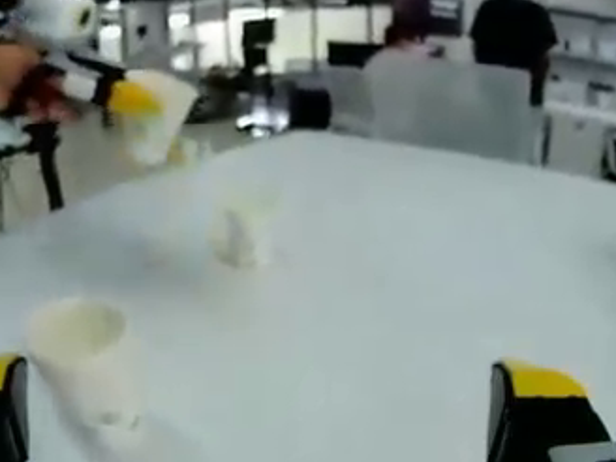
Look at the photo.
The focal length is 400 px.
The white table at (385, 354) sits 13.9 inches from the camera.
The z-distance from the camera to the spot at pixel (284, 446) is 10.2 inches.
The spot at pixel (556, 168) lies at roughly 90.5 inches from the camera.
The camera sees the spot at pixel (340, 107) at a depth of 100.8 inches.
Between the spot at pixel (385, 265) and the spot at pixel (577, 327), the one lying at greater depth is the spot at pixel (385, 265).
